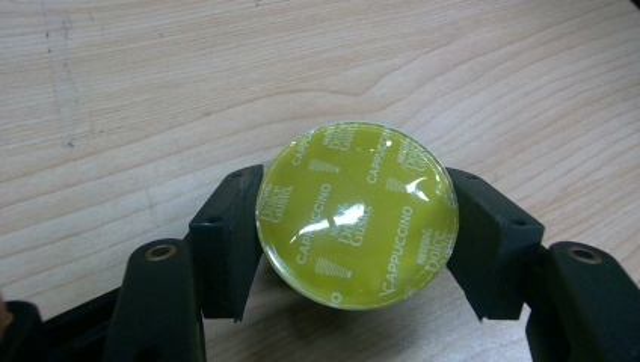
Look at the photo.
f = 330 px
1. Please tell me the depth of point (206, 101) as seen from the camera.
about 142 millimetres
2. Please tell me the depth of the yellow-green coffee capsule at (358, 216) as seen from the camera.
about 74 millimetres
3. Please tell me the depth of point (168, 225) as seen from the camera.
about 120 millimetres
4. Please tell me the depth of point (38, 195) as seen from the camera.
about 122 millimetres
5. Please tell me the depth of point (80, 246) as seen from the camera.
about 115 millimetres
6. Please tell me the depth of point (126, 261) as seen from the camera.
about 114 millimetres
